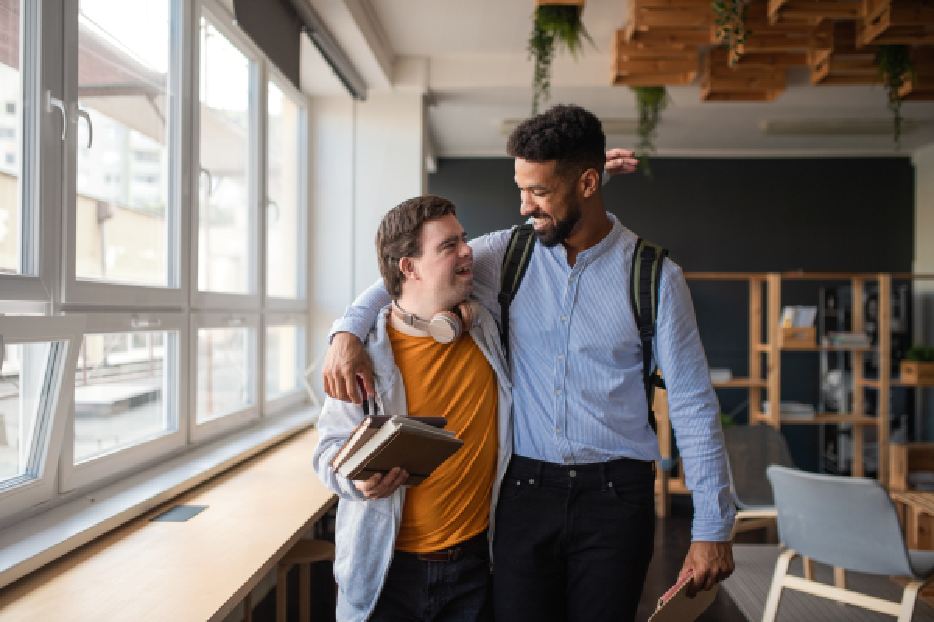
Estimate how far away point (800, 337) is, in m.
5.336
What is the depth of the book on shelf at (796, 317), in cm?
542.2
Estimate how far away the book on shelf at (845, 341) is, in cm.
558.6
